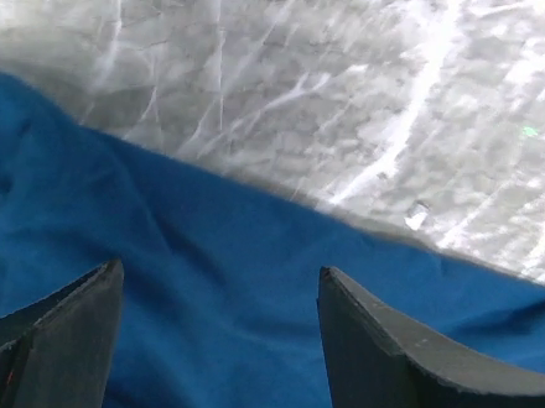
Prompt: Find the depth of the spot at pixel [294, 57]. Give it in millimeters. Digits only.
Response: 178

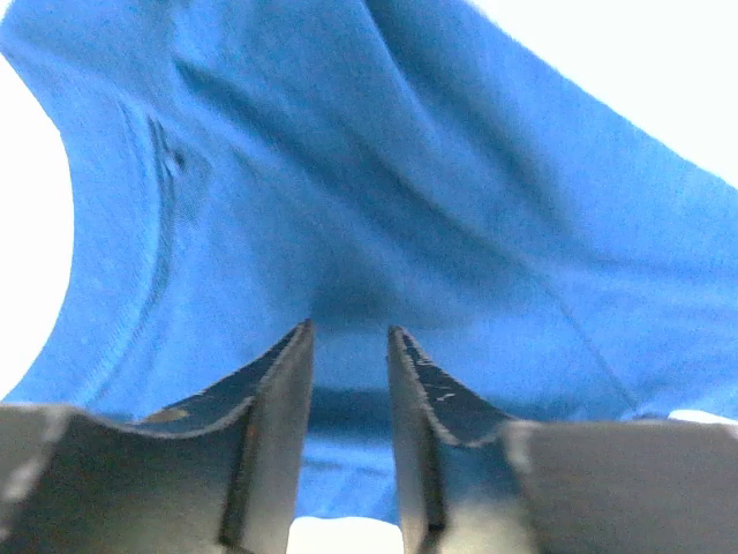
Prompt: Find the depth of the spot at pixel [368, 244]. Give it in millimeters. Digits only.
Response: 141

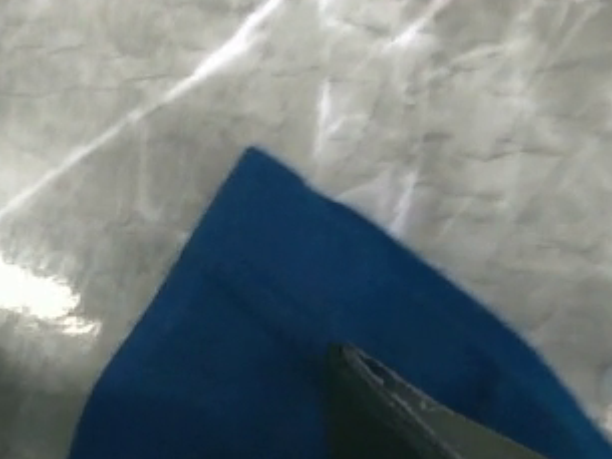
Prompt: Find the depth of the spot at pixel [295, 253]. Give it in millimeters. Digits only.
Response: 160

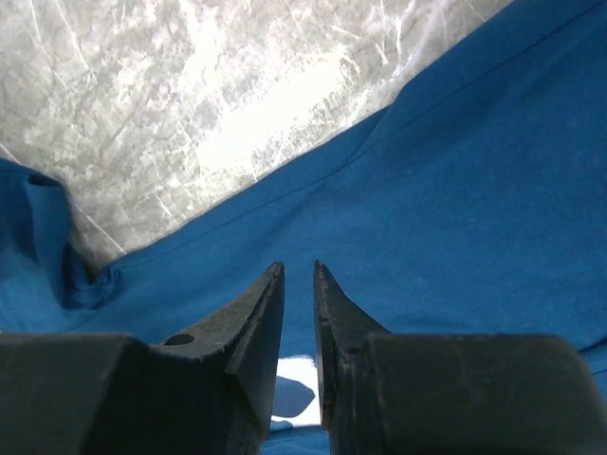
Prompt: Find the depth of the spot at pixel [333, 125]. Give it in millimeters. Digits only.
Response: 194

